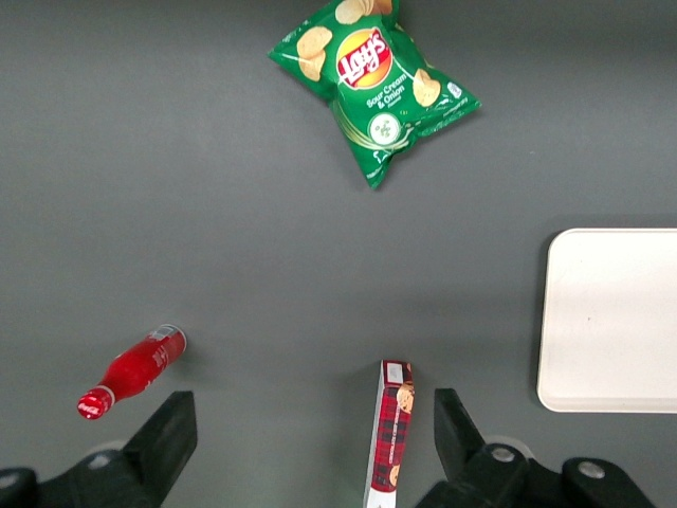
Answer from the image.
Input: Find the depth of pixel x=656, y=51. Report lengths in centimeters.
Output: about 52.3 cm
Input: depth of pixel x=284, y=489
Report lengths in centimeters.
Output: about 63.4 cm
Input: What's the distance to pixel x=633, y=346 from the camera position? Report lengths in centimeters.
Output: about 58.4 cm
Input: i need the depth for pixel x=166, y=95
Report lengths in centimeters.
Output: about 54.2 cm
